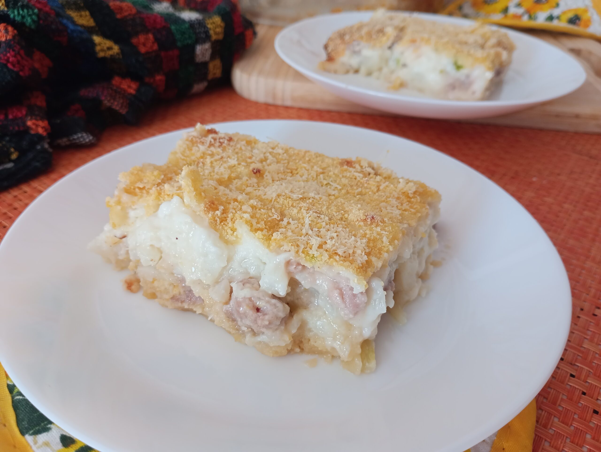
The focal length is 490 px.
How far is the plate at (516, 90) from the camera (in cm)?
41.9
